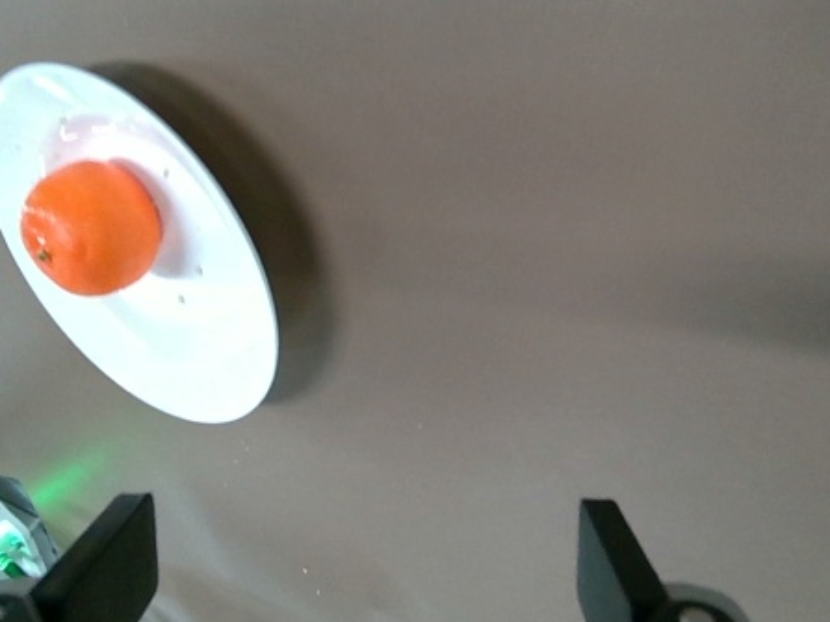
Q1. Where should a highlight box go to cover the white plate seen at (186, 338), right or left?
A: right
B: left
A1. B: left

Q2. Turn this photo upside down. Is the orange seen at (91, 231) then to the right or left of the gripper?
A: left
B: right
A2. B: right

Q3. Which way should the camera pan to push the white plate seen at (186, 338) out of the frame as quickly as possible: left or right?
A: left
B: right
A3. B: right

